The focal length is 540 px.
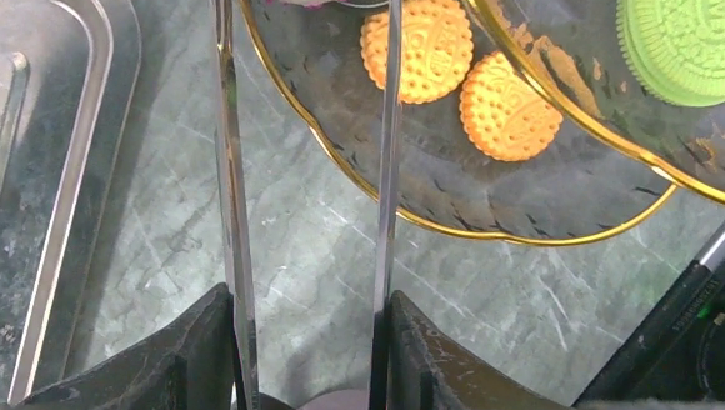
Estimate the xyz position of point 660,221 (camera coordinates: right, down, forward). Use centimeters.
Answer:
(15.0, 0.9, 27.8)

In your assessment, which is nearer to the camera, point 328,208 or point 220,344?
point 220,344

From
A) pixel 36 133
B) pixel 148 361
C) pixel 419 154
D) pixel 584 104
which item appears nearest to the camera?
pixel 148 361

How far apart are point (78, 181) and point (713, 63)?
21.2cm

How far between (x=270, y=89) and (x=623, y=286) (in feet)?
0.65

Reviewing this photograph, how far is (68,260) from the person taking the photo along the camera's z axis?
0.692ft

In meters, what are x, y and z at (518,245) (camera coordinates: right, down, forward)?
(0.074, 0.020, 0.261)

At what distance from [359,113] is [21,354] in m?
0.17

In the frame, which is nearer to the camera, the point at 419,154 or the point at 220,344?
the point at 220,344

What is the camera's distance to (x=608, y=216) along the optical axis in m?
0.27

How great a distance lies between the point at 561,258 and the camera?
26.7 cm

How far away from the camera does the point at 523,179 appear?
259 mm

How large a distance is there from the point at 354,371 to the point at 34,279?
142mm

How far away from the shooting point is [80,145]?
0.21 metres

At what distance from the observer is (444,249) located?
0.827ft

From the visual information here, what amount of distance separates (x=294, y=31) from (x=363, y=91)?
1.49 inches

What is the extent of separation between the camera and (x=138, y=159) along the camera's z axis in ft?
0.72

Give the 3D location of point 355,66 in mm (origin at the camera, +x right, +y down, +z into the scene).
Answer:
(-3, -59, 235)

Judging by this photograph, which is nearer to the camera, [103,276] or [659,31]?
[659,31]

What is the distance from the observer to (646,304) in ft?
0.92

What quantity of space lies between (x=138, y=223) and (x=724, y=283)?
0.29 m

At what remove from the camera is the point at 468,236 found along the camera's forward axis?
24.8 cm

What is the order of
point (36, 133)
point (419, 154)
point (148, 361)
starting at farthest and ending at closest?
point (419, 154) > point (36, 133) > point (148, 361)
